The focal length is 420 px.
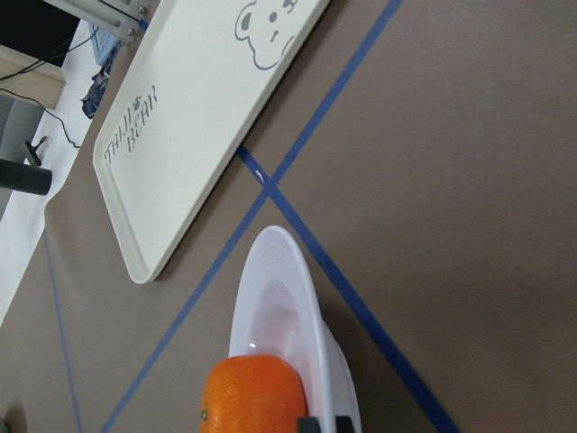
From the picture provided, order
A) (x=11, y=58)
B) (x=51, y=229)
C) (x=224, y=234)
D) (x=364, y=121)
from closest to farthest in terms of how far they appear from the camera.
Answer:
1. (x=364, y=121)
2. (x=224, y=234)
3. (x=51, y=229)
4. (x=11, y=58)

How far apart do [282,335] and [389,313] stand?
0.062m

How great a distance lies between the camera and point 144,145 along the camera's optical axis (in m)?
0.489

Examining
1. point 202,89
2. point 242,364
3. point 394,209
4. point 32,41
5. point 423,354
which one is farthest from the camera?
point 32,41

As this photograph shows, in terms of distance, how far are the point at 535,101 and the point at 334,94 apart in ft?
0.432

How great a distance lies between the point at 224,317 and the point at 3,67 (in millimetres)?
1079

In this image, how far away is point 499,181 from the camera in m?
0.210

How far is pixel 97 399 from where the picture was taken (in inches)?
18.60

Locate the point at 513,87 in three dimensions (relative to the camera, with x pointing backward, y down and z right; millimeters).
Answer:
(-212, -65, 114)

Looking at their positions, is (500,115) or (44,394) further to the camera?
(44,394)

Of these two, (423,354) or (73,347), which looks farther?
(73,347)

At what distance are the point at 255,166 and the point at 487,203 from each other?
0.614 feet

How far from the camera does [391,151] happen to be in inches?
10.09

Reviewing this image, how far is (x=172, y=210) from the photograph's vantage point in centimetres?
42.1

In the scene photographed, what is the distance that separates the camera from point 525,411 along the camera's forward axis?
186 millimetres

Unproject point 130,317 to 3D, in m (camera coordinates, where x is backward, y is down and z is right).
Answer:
(-0.450, 0.110, -0.172)

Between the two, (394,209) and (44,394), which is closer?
(394,209)

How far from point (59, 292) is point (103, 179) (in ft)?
0.640

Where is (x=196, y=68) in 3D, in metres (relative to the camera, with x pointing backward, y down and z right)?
(-0.435, -0.153, -0.096)

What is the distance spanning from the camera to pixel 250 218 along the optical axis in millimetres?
339

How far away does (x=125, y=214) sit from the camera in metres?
0.492

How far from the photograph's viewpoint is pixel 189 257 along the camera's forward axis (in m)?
0.390

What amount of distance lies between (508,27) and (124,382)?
454mm
